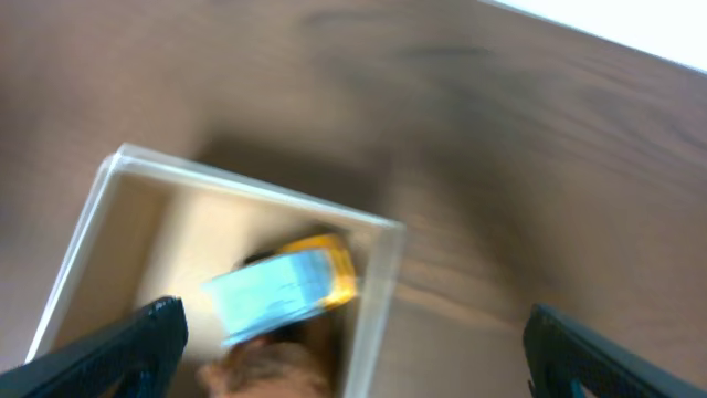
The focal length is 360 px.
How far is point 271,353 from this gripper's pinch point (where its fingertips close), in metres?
0.156

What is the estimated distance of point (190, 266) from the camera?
0.316 metres

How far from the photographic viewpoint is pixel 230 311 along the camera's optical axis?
0.249m

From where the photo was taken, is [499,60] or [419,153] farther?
[499,60]

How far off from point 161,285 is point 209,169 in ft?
0.362

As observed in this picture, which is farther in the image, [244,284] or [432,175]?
[432,175]

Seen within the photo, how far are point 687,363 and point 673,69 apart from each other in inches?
12.69

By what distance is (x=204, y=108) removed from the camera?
13.54 inches

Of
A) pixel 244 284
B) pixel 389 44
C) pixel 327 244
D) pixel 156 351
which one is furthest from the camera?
pixel 389 44

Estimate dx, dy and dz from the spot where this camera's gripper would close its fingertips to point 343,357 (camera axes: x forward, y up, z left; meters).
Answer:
(0.223, -0.108, 0.006)

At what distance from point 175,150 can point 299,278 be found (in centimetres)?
18.2

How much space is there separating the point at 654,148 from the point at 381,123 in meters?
0.307

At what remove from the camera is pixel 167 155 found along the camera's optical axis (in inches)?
13.08

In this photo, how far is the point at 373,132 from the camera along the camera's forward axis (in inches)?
14.14

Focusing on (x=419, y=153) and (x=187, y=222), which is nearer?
(x=187, y=222)

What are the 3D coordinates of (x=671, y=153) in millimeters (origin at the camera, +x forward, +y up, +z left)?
(394, 49, -356)

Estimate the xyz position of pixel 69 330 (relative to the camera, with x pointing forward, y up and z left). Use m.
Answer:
(0.227, -0.085, 0.180)

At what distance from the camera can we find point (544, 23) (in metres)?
0.404

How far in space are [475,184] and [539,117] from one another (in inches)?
4.25

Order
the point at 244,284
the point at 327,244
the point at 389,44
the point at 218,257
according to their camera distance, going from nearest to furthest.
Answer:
the point at 244,284, the point at 327,244, the point at 218,257, the point at 389,44

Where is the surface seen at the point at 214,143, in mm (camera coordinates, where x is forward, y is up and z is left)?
(339, 52, 128)

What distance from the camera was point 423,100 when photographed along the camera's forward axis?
37.2cm

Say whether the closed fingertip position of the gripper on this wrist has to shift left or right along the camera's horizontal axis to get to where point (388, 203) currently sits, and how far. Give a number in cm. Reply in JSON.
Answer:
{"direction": "right", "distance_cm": 3.7}

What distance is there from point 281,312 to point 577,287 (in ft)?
0.960

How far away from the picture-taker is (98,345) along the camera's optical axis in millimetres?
70

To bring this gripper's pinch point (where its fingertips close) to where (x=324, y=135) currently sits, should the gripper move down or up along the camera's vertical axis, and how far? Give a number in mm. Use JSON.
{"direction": "up", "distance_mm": 96}

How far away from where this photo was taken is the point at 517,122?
1.245 ft
